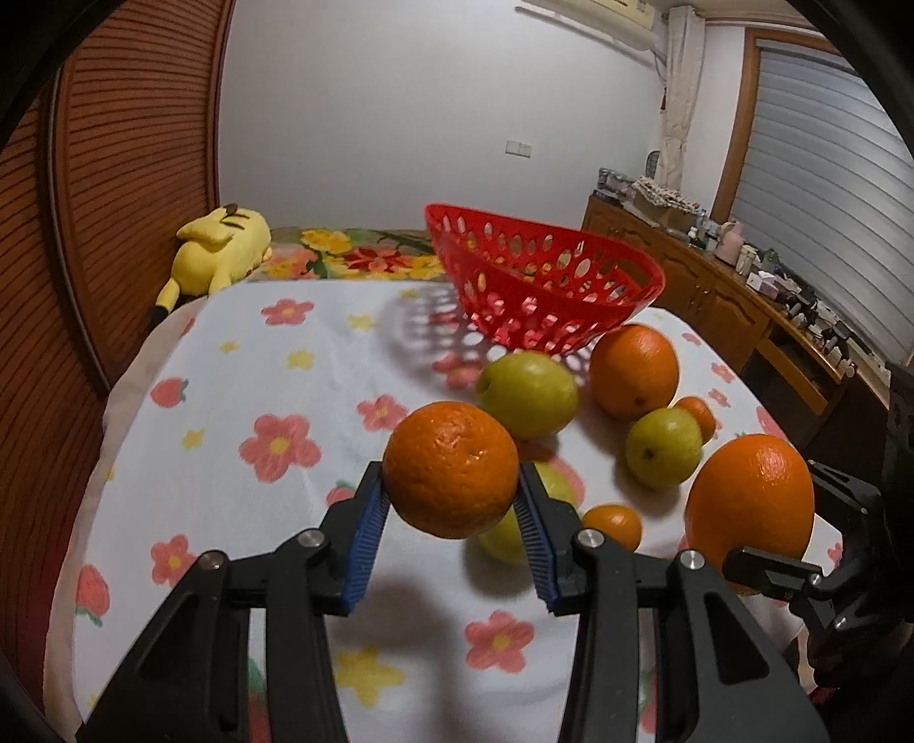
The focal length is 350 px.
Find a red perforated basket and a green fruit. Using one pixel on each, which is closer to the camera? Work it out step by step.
Red perforated basket: at (537, 287), depth: about 24.0 cm
Green fruit: at (525, 390), depth: about 20.9 cm
Comparison: 20.9 < 24.0
Closer: green fruit
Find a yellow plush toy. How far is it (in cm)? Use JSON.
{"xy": [227, 243], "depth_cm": 73.2}
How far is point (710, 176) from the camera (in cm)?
143.5
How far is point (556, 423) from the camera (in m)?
0.219
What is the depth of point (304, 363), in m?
0.268
